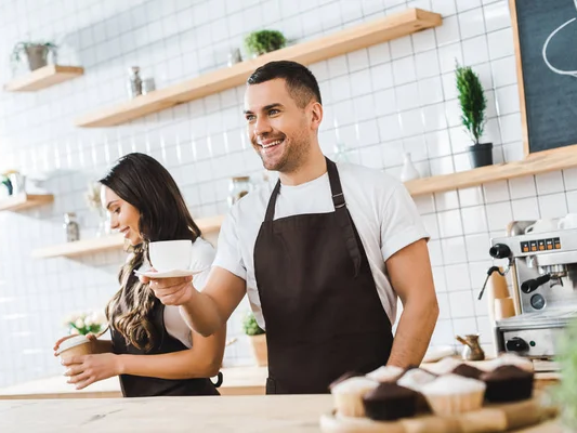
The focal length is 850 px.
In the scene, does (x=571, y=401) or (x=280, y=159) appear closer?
(x=571, y=401)

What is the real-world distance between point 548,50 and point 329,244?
1.44m

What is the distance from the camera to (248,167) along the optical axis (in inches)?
169

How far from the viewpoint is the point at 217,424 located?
1.59m

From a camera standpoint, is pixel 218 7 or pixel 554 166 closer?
pixel 554 166

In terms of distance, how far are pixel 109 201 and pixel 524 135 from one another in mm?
1631

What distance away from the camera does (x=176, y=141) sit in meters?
4.62

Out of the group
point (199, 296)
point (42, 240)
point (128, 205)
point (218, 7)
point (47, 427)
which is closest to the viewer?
point (47, 427)

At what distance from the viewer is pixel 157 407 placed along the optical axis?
6.19ft

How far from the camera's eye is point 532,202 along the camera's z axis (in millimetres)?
3381

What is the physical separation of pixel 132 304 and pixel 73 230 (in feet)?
8.30

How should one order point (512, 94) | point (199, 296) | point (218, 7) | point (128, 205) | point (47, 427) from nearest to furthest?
point (47, 427), point (199, 296), point (128, 205), point (512, 94), point (218, 7)

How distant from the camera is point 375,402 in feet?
3.93

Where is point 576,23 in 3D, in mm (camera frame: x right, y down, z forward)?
(1078, -724, 3217)

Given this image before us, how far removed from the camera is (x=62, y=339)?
254cm

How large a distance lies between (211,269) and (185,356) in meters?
0.27

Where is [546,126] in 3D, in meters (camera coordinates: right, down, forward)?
(0.99, -0.35, 3.29)

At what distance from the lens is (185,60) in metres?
4.54

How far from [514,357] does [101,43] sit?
4.13 meters

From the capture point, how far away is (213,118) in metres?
4.44

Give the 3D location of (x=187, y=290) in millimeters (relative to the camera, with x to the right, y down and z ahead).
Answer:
(-258, 190, 2186)

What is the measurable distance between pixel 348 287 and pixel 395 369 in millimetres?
985

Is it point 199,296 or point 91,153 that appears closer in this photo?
point 199,296
